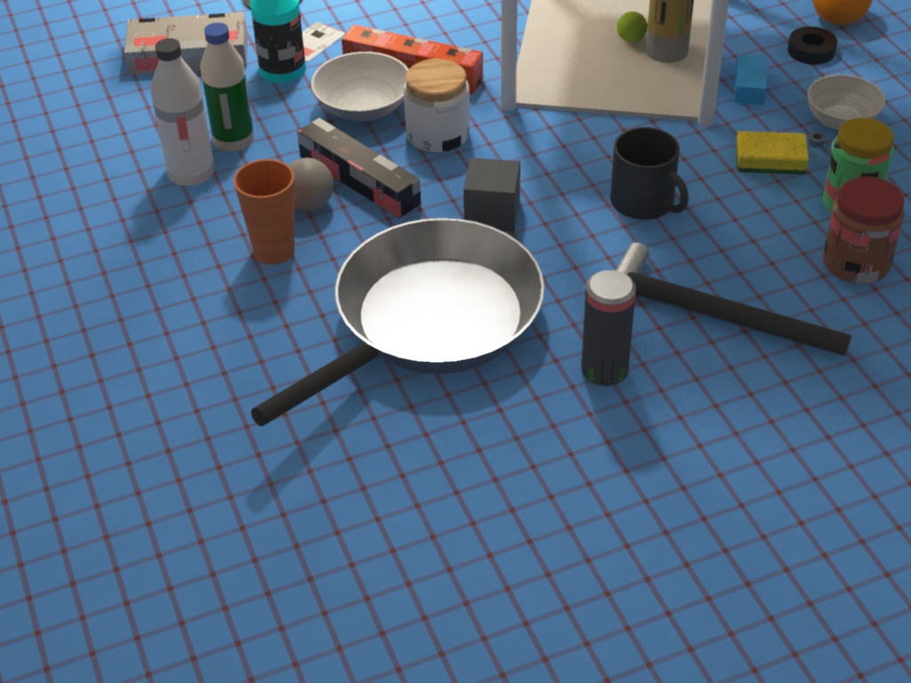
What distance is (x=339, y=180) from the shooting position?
6.282 feet

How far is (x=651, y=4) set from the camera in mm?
2030

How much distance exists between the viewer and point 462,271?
1786 mm

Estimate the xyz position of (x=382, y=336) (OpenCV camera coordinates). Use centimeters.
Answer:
(-8.4, -0.6, 171.1)

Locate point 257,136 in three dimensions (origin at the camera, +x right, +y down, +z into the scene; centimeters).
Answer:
(-26.5, -27.4, 198.7)

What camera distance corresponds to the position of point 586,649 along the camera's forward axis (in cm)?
141.6

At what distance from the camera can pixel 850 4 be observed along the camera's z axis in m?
2.091

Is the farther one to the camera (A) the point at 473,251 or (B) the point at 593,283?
(A) the point at 473,251

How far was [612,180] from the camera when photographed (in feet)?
6.076

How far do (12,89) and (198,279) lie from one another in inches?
19.75

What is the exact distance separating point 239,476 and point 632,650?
1.489 ft

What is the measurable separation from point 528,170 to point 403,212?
0.182 metres

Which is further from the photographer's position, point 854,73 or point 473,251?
point 854,73

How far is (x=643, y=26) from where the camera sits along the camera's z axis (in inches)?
82.08

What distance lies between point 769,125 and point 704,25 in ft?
0.778

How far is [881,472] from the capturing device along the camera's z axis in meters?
1.560

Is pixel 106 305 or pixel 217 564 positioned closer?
pixel 217 564
